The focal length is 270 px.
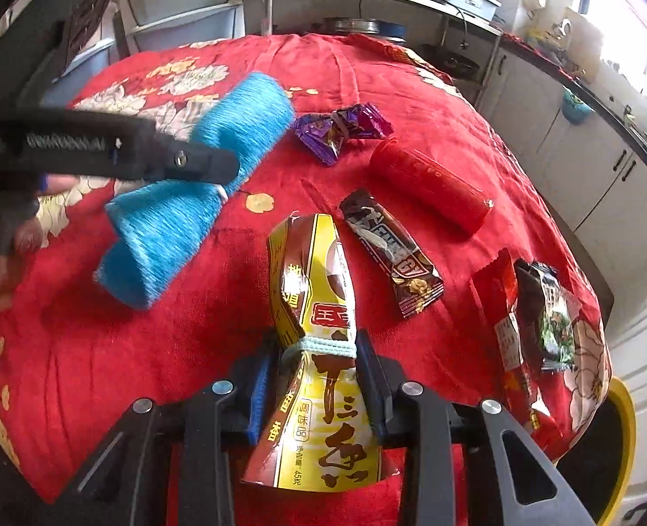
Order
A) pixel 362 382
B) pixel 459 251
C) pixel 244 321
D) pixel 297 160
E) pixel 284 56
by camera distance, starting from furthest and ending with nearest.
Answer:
pixel 284 56 > pixel 297 160 > pixel 459 251 > pixel 244 321 > pixel 362 382

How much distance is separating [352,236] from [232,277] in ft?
0.237

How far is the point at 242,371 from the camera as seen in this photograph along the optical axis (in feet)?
0.270

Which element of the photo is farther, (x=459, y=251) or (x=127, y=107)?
(x=127, y=107)

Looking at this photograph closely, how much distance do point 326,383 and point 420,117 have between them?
0.902ft

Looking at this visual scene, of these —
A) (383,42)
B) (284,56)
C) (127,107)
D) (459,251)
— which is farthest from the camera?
(383,42)

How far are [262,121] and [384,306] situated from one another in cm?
12.6

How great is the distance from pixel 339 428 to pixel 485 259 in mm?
141

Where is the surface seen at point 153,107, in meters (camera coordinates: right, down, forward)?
(-0.207, -0.194, 0.244)

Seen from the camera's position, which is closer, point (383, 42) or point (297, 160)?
point (297, 160)

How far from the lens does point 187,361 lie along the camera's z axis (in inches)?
4.29

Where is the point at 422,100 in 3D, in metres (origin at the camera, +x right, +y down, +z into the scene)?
(0.122, -0.199, 0.271)

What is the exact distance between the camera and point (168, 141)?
0.266ft

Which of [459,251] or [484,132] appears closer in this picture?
[459,251]

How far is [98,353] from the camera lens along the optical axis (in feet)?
0.332

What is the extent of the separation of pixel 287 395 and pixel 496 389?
4.27 inches

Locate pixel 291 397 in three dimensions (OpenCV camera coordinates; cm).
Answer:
(-1.0, 4.4, 8.0)

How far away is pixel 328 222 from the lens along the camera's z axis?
0.408 feet

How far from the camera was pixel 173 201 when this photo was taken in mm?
111

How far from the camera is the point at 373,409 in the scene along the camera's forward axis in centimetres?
7.0

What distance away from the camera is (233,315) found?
0.415 ft

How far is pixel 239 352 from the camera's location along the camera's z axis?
0.117 m

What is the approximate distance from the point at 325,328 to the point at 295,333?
12 millimetres
